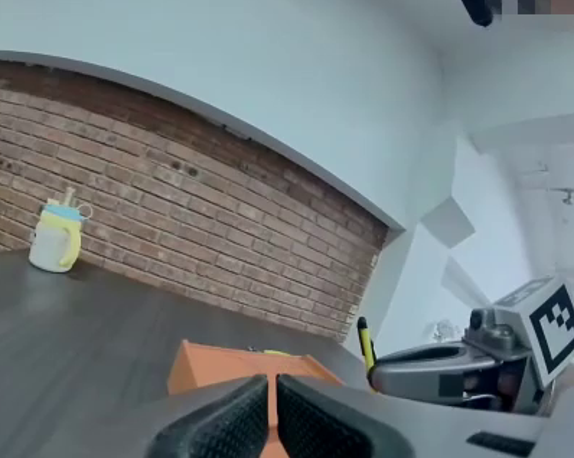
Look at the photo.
The surface at x=309, y=244 sits 102.7 cm from the camera.
In terms of distance to the camera, between the surface at x=290, y=316 and the box at x=240, y=370 the larger belongs to the surface at x=290, y=316.
From the viewpoint, the surface at x=351, y=284 is farther than the surface at x=103, y=396 by approximately 98.6 cm.
Of the surface at x=328, y=189 and the surface at x=134, y=316, the more remote from the camera is the surface at x=328, y=189.
